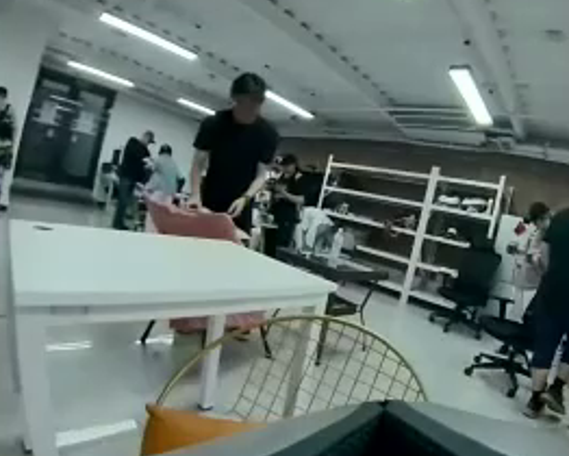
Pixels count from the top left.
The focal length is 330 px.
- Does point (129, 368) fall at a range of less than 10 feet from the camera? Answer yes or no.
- yes
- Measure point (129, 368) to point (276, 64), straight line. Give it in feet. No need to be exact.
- around 14 feet
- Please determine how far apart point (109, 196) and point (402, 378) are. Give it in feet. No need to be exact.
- around 19 feet
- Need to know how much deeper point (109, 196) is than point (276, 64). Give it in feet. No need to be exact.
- around 5 feet
